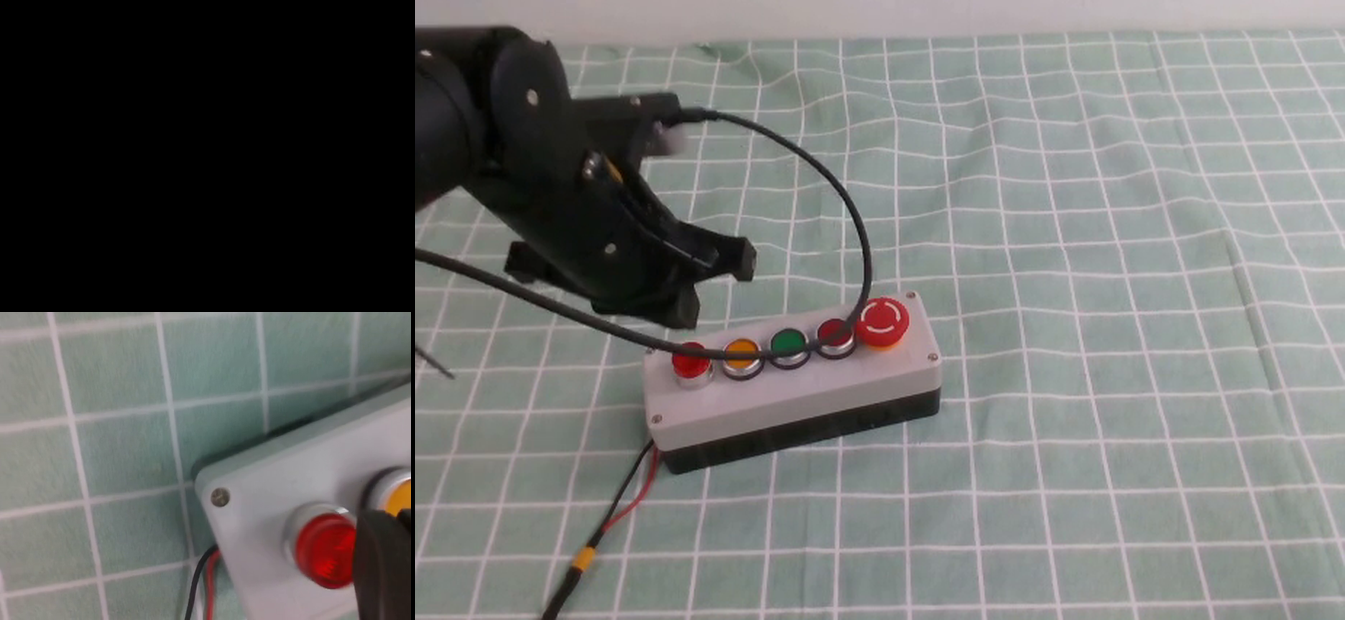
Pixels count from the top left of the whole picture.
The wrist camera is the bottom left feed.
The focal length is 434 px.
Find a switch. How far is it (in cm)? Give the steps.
Location: (327, 548)
Edge pixels: (316, 583), (322, 503)
Apparent span = sqrt((322 - 316)^2 + (583 - 503)^2) = 80 px
Physical span ≈ 2.8 cm
Depth = focal length * physical span / apparent span = 434 * 2.8 / 80 = 15.2 cm
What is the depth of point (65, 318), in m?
0.199
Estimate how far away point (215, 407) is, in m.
0.216
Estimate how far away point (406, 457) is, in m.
0.163
